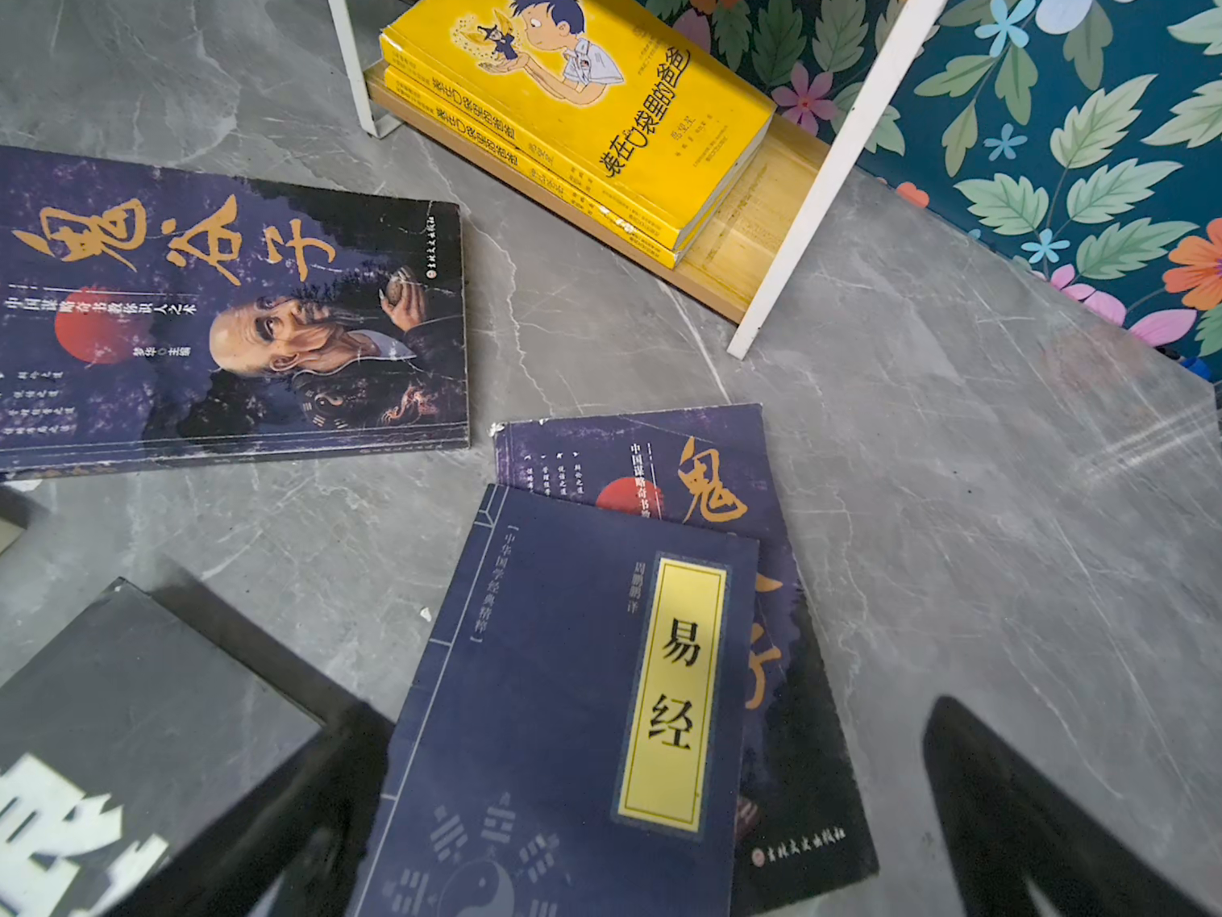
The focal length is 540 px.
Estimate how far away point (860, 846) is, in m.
0.221
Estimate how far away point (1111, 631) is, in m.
0.336
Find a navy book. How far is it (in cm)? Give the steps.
Position in the image: (558, 804)
Endpoints: (408, 697), (739, 767)
Size in pixels = sqrt((739 - 408)^2 + (767 - 697)^2) = 338 px
Actual size ≈ 12.8 cm
Distance from the camera = focal length * actual size / size in pixels = 540 * 12.8 / 338 = 20.4 cm
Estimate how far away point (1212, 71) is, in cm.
38.0
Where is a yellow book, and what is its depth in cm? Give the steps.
Position in the image: (396, 81)
Endpoints: (384, 74), (677, 264)
Size in pixels = sqrt((677 - 384)^2 + (264 - 74)^2) = 349 px
Actual size ≈ 21.0 cm
Distance from the camera = focal length * actual size / size in pixels = 540 * 21.0 / 349 = 32.5 cm
